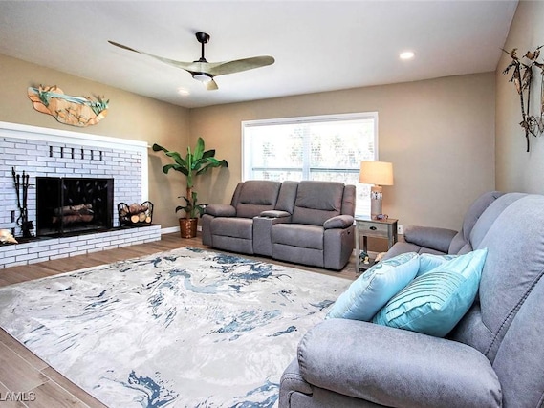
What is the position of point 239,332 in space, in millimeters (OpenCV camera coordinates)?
(-228, 903, 2220)

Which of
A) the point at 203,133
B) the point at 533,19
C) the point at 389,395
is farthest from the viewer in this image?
the point at 203,133

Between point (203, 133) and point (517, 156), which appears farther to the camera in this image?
point (203, 133)

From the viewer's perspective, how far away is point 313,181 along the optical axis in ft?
15.7

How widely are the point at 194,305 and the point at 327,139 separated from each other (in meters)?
3.35

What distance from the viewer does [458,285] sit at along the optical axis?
3.31 feet

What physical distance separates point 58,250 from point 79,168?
124 cm

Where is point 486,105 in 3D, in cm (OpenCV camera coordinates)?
(263, -121, 383)

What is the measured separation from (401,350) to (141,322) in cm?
203

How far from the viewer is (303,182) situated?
482 centimetres

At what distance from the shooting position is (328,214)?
14.5 ft

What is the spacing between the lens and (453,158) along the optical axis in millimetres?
4064

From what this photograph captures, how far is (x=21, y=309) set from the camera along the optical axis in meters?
2.55

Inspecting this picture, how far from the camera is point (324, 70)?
13.0 feet

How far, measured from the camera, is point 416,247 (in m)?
2.90

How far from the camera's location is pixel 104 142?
16.1 feet

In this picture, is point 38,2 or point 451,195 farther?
point 451,195

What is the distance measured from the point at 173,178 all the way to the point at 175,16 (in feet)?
12.3

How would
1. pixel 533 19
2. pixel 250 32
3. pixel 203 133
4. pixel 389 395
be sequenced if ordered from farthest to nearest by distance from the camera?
pixel 203 133, pixel 250 32, pixel 533 19, pixel 389 395

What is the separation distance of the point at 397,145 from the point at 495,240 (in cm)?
349

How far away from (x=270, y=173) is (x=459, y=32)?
3.40m

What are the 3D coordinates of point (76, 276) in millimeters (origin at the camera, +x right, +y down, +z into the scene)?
(-2074, 773, 3371)

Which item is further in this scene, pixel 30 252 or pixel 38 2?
pixel 30 252
